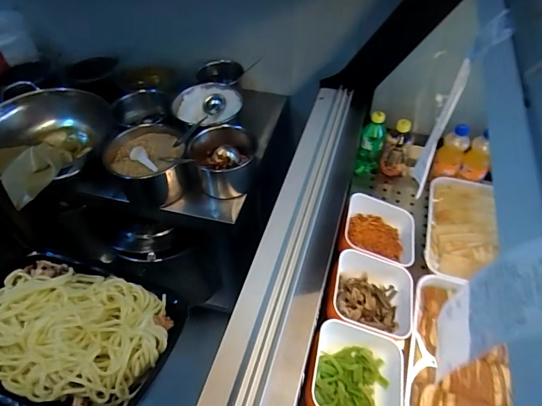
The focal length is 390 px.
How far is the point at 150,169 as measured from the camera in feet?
2.767

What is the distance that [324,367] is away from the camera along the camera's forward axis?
679 millimetres

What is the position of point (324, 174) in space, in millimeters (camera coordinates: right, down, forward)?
(109, -59, 786)

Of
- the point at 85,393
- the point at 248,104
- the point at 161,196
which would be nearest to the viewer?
the point at 85,393

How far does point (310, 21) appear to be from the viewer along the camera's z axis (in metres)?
1.297

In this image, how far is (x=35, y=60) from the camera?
121.7 centimetres

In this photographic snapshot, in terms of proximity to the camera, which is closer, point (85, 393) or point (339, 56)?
point (85, 393)

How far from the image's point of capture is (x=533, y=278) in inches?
8.12

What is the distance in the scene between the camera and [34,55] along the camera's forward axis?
123.1cm

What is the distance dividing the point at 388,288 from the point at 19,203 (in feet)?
2.612

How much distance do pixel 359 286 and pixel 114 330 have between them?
1.784 feet

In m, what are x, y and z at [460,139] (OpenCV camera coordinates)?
(0.479, -0.160, 0.976)

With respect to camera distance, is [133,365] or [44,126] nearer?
[133,365]

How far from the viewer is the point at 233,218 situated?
0.888 metres

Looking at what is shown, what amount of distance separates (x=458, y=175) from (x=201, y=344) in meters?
0.954

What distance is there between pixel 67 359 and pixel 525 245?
1.151 ft

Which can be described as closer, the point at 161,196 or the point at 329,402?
the point at 329,402

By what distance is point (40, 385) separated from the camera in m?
0.331

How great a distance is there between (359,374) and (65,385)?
0.511 metres

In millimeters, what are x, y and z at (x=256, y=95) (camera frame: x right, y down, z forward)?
(-45, -335, 1208)

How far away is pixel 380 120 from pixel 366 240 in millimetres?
330

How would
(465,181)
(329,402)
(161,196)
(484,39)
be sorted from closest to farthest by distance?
(484,39) → (329,402) → (161,196) → (465,181)

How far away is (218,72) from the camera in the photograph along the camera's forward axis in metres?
1.155
